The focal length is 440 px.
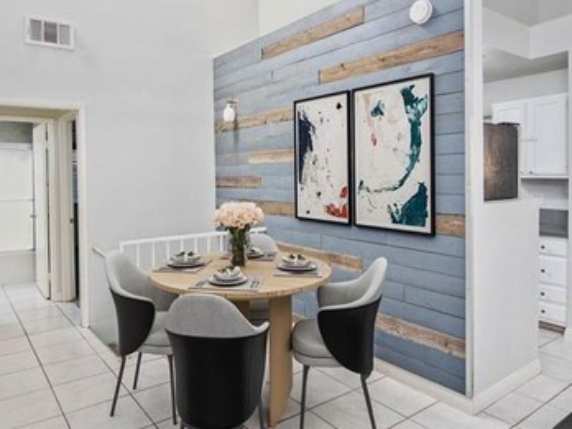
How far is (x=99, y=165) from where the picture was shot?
4.30m

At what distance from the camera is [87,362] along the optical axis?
349 cm

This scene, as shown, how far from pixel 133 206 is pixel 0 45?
1.96 meters

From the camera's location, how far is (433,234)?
2.96 m

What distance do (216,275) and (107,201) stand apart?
240 cm

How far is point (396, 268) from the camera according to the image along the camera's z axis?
3.25m

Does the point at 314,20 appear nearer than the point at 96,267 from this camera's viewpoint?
Yes

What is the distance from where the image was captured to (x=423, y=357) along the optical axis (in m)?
3.13

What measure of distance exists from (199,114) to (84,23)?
60.7 inches

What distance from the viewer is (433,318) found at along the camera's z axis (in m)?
3.03

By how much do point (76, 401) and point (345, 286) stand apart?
6.31 ft

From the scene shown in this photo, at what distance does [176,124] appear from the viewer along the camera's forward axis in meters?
4.84

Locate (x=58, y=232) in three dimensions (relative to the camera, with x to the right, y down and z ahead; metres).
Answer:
(-2.67, 0.20, 4.93)

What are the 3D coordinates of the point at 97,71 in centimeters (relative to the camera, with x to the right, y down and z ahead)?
(-193, -147, 421)

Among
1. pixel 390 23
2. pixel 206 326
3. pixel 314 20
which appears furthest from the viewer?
pixel 314 20

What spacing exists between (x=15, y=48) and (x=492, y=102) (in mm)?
5022

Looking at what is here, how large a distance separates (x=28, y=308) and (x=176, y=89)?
2981 millimetres

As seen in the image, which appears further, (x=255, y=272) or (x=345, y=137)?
(x=345, y=137)

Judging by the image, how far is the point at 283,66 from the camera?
4062 mm

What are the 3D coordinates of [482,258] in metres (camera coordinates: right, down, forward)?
(1.21, 0.26, 2.86)

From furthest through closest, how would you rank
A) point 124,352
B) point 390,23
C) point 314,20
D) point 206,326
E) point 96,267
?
point 96,267 → point 314,20 → point 390,23 → point 124,352 → point 206,326

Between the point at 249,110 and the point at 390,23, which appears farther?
the point at 249,110

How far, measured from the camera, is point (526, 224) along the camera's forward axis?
10.6 feet
